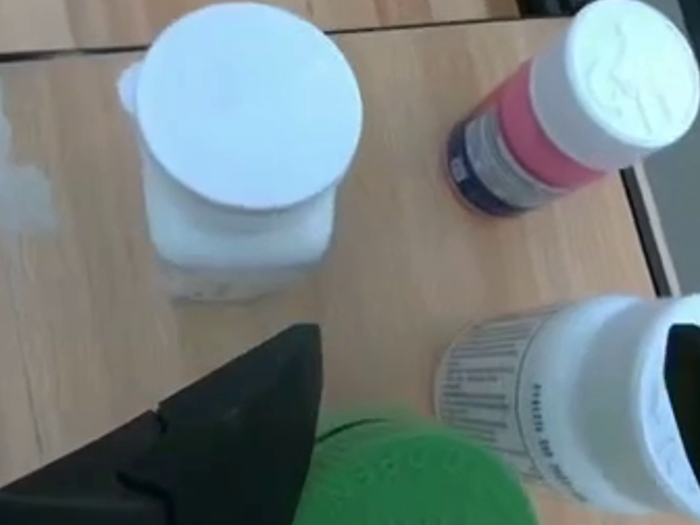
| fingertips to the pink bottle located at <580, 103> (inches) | 2.8 |
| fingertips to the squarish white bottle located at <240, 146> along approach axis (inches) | 0.7 |
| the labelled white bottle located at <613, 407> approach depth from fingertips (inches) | 0.5 |
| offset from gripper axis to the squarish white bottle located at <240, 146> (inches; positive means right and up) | -1.8, 1.1 |
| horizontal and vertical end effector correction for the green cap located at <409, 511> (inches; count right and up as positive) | -0.6, -0.7 |
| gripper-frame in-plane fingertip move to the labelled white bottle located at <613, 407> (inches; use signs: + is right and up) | 0.9, -0.8 |
